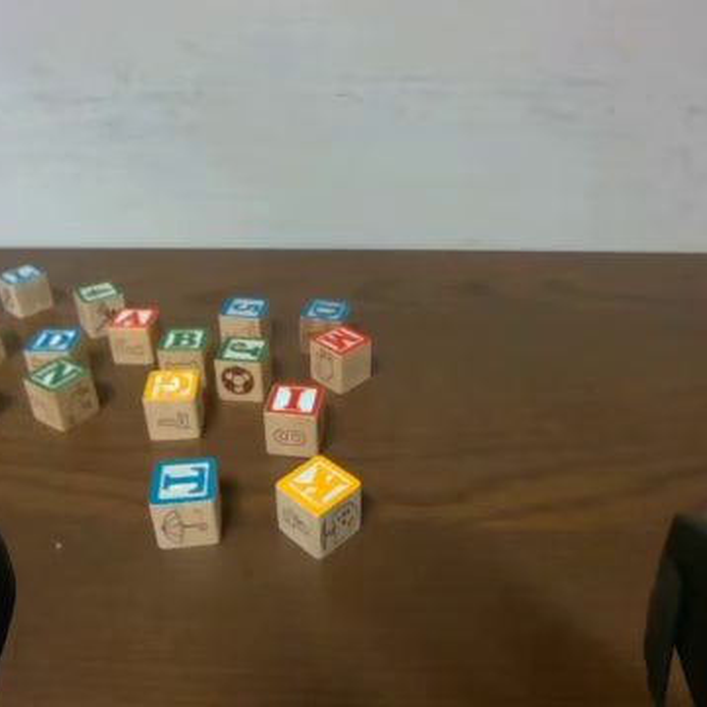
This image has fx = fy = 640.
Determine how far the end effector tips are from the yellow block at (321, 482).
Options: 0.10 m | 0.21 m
0.21 m

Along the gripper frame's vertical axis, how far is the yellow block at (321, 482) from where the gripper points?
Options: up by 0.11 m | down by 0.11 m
down by 0.11 m

